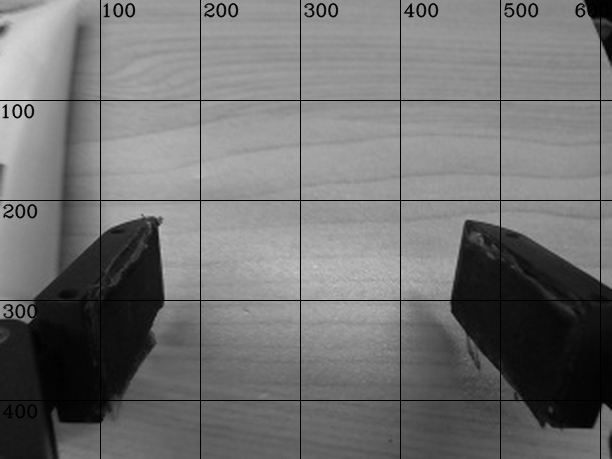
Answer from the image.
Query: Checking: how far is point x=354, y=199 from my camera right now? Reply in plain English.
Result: Estimated at 129 mm.
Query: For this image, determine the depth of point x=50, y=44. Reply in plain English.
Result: 126 mm.
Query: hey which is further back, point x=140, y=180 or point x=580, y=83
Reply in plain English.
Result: I think point x=580, y=83.
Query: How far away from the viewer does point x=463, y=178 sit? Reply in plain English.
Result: It's about 134 mm away.
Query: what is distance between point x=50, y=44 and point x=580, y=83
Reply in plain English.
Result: Estimated: 182 mm.
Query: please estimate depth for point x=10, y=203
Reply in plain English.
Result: Maybe 87 mm.
